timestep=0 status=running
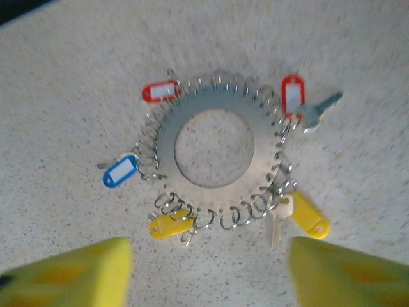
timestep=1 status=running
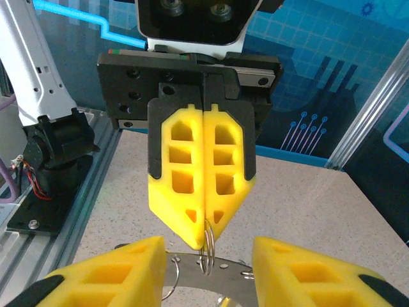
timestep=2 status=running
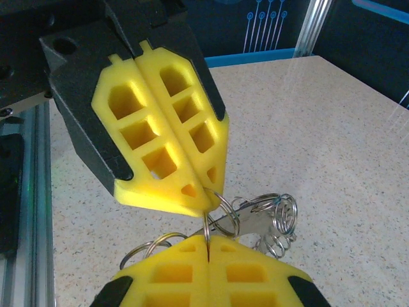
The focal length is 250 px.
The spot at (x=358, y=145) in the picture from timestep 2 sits 44.2 cm from the camera.
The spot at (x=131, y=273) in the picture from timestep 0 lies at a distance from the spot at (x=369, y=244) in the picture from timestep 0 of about 22.6 cm.
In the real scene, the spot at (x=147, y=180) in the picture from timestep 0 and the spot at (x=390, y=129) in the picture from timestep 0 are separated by 24.4 cm, point to point.
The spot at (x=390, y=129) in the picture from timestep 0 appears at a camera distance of 22.5 cm.
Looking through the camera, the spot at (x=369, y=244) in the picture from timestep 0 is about 21.0 cm away.
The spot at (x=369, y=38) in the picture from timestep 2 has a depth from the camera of 61.2 cm.
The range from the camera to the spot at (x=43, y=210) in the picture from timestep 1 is 39.7 cm.
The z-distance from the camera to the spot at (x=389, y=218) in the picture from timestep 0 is 21.1 cm.
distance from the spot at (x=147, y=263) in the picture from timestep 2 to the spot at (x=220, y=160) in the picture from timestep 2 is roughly 4.6 cm
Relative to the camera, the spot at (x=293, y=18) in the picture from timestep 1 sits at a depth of 61.1 cm.
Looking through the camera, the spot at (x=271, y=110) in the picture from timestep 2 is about 49.7 cm away.
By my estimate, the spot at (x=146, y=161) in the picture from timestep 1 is 57.9 cm from the camera.
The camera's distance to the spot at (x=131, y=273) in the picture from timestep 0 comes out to 25.9 cm.
